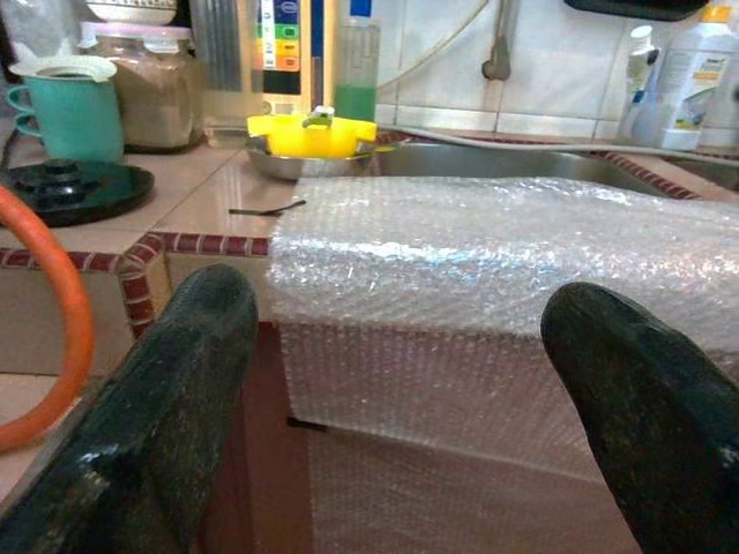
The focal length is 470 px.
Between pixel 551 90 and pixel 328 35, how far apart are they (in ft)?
1.458

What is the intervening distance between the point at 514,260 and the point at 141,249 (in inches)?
11.46

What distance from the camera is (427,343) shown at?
0.386 metres

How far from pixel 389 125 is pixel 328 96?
0.214m

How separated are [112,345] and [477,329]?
291 mm

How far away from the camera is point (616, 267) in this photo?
1.199 ft

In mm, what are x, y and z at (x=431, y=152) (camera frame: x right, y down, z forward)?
(105, -210, 809)

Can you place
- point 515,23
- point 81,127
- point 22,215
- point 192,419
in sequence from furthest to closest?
point 515,23
point 81,127
point 22,215
point 192,419

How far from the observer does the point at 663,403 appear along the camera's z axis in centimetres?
6.5

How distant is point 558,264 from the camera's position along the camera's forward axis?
363 millimetres

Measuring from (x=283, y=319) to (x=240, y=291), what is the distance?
29.4cm

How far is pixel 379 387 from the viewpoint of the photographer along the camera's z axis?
435 millimetres

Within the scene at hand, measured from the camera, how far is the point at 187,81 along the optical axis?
580mm

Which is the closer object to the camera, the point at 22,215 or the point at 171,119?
the point at 22,215

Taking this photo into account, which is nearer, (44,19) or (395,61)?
(44,19)

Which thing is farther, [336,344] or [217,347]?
[336,344]

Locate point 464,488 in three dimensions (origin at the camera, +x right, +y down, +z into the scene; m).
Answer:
(0.120, 0.277, 0.590)

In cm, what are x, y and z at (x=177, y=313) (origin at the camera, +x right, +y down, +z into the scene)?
(-3.3, 0.7, 7.8)

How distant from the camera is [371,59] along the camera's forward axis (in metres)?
0.657

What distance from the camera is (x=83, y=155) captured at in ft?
1.686

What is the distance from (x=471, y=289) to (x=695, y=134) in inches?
28.34

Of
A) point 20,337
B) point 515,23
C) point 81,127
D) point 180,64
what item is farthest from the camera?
point 515,23

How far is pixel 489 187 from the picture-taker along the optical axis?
47.8cm
